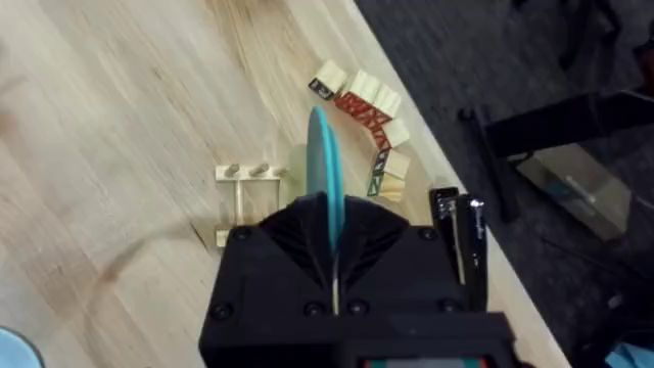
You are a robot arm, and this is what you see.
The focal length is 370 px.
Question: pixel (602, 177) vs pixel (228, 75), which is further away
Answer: pixel (602, 177)

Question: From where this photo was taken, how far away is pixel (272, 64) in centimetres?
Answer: 43.5

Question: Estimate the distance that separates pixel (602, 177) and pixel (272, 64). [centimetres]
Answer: 186.6

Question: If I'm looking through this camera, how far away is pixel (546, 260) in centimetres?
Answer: 171.5

